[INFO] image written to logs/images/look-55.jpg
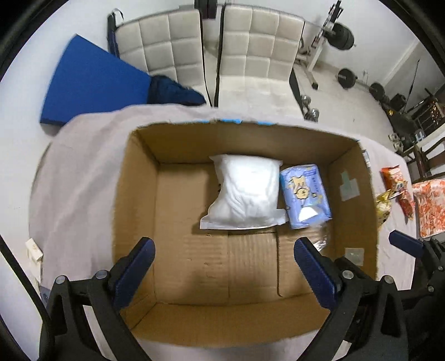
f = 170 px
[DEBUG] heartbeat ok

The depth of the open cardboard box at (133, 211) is 19 centimetres.
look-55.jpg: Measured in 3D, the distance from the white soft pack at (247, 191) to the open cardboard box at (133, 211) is 15 centimetres.
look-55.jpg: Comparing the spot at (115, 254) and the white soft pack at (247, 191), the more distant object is the white soft pack at (247, 191).
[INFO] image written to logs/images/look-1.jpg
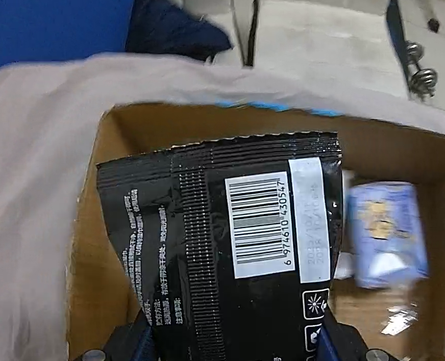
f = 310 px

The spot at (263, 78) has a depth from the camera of 34 centimetres.
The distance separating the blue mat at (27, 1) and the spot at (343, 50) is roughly 74 centimetres.
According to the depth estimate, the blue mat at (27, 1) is 41 centimetres from the camera.
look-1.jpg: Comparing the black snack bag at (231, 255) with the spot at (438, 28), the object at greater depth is the spot at (438, 28).
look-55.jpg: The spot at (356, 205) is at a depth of 21 centimetres.
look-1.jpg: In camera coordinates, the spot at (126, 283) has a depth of 27 centimetres.
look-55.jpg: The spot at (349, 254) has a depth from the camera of 21 centimetres.
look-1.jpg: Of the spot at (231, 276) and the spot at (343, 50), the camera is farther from the spot at (343, 50).
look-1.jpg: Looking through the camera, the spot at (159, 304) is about 9 centimetres away.
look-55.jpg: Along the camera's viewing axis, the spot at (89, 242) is 22 centimetres out.
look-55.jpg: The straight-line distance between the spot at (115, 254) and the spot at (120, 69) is 62 centimetres.
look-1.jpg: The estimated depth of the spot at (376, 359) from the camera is 7 centimetres.
